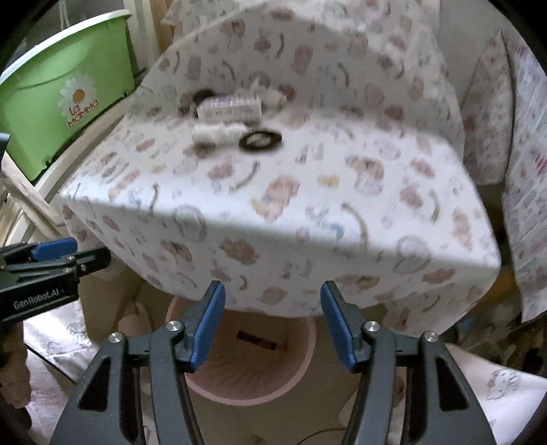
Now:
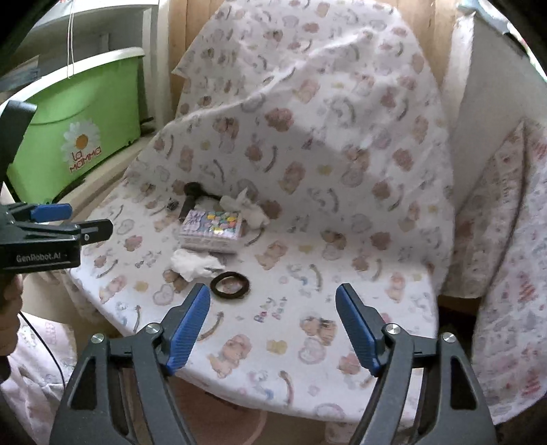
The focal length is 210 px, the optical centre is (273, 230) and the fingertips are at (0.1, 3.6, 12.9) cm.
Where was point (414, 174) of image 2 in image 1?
[411, 54]
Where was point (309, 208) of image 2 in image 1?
[322, 86]
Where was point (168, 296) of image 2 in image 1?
[192, 165]
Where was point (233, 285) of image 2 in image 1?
[264, 139]
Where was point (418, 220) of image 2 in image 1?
[425, 90]
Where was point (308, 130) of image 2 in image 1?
[310, 18]
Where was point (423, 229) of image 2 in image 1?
[431, 98]
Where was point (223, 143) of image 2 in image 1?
[231, 42]
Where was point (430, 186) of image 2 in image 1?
[427, 64]
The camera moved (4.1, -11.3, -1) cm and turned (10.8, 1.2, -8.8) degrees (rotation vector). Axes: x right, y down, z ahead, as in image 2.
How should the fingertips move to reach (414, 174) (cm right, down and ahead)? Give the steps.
Match in image 1: (411, 54)
Lens distortion: too large to triangulate
Depth by eye ≈ 22.8 cm
Right of the camera ≈ 18.9 cm
Down from the camera ≈ -7.5 cm
Offset = (right, down, depth) - fingertips = (18.9, -7.5, 22.8) - (0.1, 3.6, 12.9) = (18.8, -11.1, 9.9) cm
Between the fingers? no
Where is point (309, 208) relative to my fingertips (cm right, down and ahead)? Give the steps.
Match in image 1: (322, 86)
Lens distortion: too large to triangulate
Depth by eye ≈ 28.7 cm
Right of the camera = (x - centre x) · depth / focal length = (309 - 273) · 28.7 / 210 = 4.9 cm
Down from the camera = (y - centre y) · depth / focal length = (208 - 230) · 28.7 / 210 = -3.0 cm
Offset = (right, down, depth) - fingertips = (4.9, -3.0, 28.7) - (0.1, 3.6, 12.9) = (4.8, -6.6, 15.8) cm
Between the fingers? no
